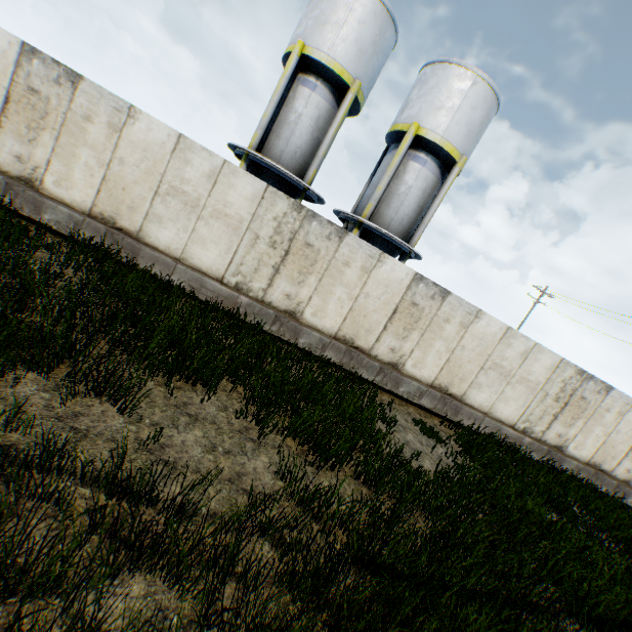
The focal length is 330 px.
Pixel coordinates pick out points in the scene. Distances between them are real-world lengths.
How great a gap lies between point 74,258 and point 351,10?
44.8 feet

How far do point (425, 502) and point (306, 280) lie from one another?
6.12m

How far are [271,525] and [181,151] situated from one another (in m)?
8.50

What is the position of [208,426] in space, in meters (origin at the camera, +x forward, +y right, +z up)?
(4.72, -1.54, -1.58)

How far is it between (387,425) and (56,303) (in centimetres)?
695

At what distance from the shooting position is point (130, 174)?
8270 mm

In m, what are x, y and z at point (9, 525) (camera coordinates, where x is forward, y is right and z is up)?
(2.51, -2.33, -1.59)

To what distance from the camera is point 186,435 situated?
433 centimetres

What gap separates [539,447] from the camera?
11.8m

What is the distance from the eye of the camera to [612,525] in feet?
30.0

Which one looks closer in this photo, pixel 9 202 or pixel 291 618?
pixel 291 618

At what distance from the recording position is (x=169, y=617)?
8.21 ft

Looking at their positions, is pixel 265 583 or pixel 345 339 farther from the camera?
pixel 345 339

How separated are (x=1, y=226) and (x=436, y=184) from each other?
51.4ft

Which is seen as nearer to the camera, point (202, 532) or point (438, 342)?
point (202, 532)

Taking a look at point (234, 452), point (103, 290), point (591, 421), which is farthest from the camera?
point (591, 421)

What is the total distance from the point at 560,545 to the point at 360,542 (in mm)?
4756

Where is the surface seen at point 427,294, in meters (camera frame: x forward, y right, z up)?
(9.94, 3.40, 0.66)

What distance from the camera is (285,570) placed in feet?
10.1

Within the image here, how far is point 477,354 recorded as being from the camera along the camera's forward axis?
10.7 m

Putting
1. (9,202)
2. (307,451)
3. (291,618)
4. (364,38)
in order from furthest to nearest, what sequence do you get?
1. (364,38)
2. (9,202)
3. (307,451)
4. (291,618)

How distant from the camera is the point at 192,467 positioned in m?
3.90

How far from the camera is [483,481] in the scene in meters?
7.01
